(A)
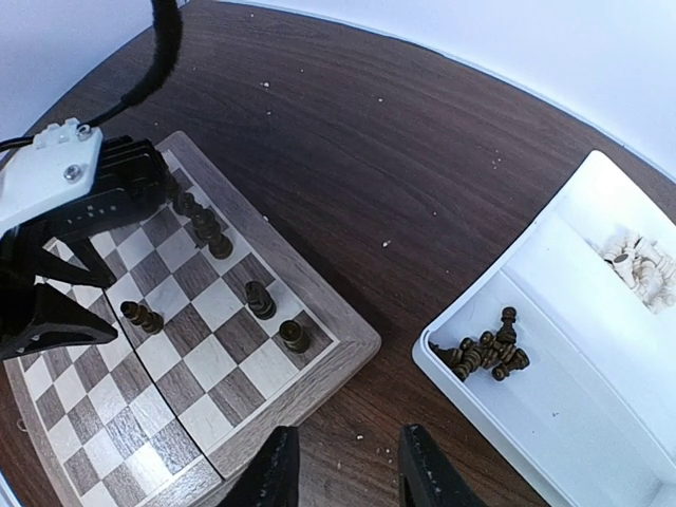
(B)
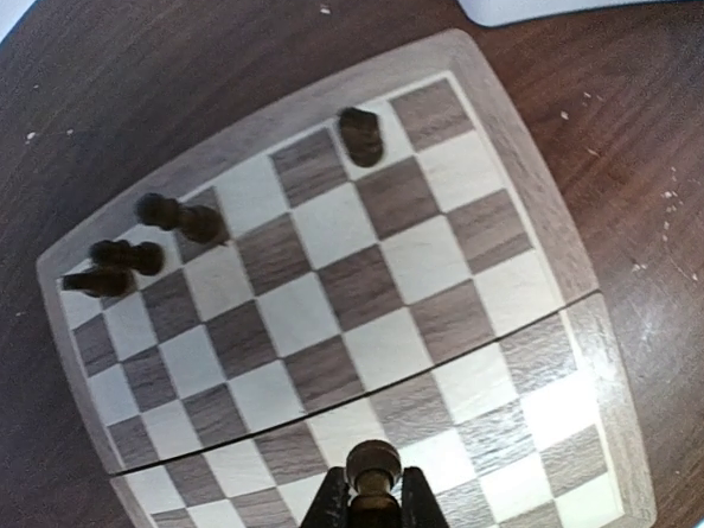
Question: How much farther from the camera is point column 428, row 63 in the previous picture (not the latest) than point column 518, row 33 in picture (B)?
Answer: 21.4 cm.

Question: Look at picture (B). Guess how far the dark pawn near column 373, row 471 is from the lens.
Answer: 9.6 cm.

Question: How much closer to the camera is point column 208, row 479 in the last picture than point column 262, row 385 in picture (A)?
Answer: 4.2 cm.

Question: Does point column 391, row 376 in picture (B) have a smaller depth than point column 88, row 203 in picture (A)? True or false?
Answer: False.

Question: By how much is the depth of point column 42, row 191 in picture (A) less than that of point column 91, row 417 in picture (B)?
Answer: 9.3 cm.

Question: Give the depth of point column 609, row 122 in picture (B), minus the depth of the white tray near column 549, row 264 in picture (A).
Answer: -9.2 cm.

